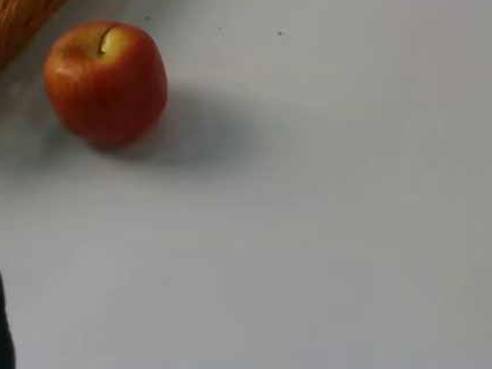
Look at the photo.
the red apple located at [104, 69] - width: 7.6cm
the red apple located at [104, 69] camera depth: 43.7cm
